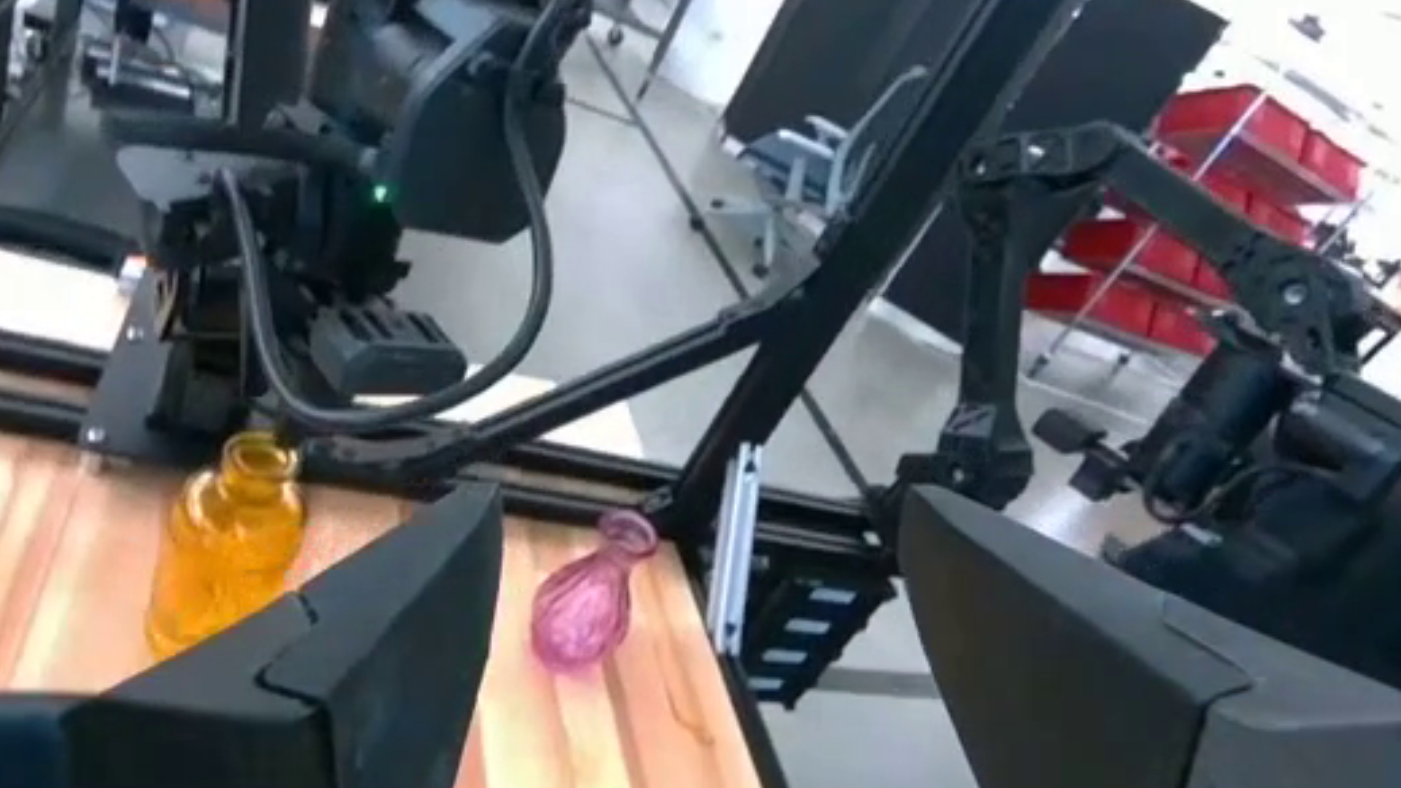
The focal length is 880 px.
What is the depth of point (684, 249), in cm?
395.9
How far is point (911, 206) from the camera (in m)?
0.57
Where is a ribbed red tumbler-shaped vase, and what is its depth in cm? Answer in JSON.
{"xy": [584, 592], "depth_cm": 53.7}
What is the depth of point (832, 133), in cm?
438.2
